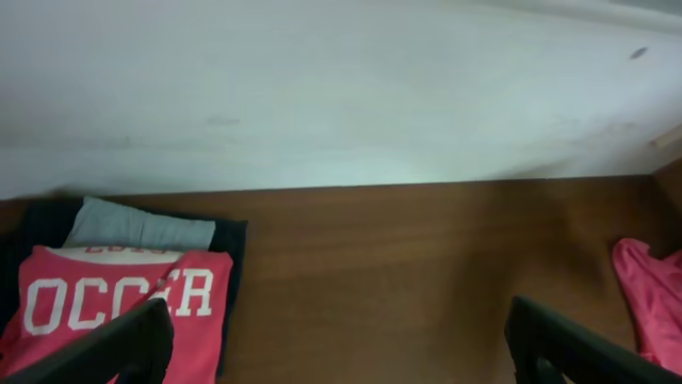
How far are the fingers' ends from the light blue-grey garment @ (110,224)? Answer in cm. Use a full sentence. The light blue-grey garment @ (110,224) sits 40 cm from the gripper's fingertips.
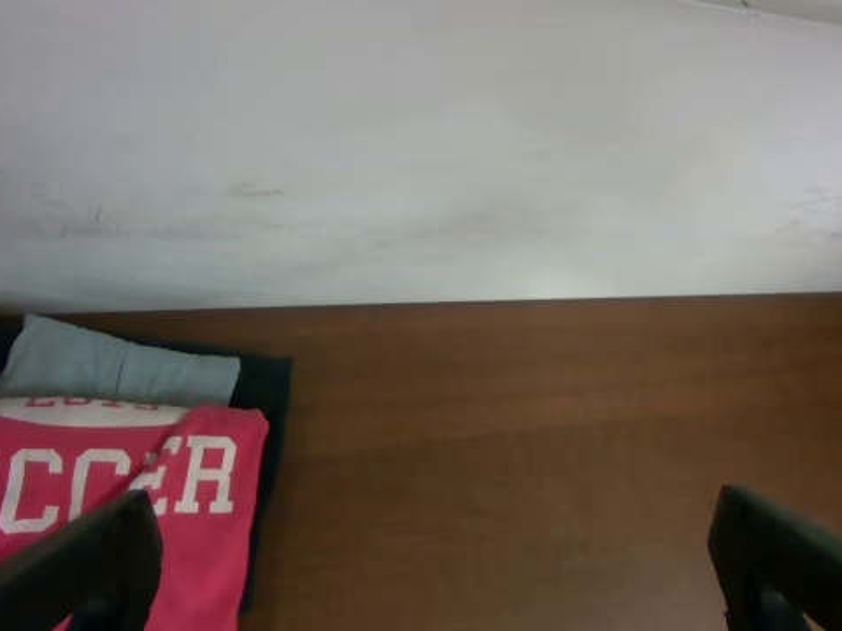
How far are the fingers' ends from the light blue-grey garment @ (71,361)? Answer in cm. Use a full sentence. The light blue-grey garment @ (71,361) sits 40 cm from the gripper's fingertips.
